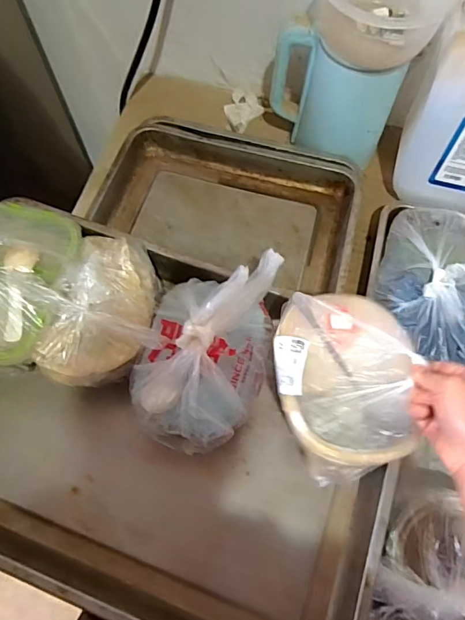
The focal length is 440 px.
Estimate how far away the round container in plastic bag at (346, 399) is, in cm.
44.5
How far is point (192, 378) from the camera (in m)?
0.435
